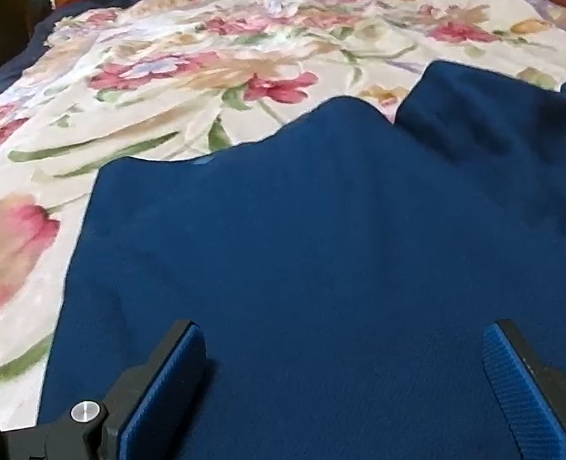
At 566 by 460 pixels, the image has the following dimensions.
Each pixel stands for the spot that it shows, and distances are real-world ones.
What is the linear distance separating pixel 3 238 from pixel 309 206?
226 millimetres

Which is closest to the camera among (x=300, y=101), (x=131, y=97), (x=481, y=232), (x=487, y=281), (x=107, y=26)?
(x=487, y=281)

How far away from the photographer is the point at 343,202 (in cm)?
20.8

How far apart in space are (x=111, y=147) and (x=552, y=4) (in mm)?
846

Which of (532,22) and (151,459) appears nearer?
(151,459)

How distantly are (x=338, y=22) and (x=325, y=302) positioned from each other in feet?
2.27

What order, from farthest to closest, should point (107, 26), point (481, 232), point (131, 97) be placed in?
point (107, 26) → point (131, 97) → point (481, 232)

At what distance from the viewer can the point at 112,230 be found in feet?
0.72

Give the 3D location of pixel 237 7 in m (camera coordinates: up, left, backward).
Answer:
(0.575, 0.134, -0.987)

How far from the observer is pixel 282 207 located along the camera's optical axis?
21.3 cm

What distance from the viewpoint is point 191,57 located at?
23.13 inches

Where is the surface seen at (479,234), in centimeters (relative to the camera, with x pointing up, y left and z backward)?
(-0.2, -8.9, -17.7)

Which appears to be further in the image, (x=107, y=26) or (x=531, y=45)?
(x=107, y=26)

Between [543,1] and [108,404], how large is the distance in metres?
0.96

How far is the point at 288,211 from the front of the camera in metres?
0.21

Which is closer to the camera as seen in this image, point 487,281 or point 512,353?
point 512,353

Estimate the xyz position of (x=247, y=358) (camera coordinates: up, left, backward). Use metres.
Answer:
(-0.043, 0.013, -0.137)

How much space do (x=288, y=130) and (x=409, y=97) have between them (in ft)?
0.30

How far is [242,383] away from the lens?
0.13m

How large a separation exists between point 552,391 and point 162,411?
0.285 ft

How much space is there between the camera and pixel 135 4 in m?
1.19

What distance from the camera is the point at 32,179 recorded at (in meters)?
0.33

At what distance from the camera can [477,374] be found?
4.70 inches
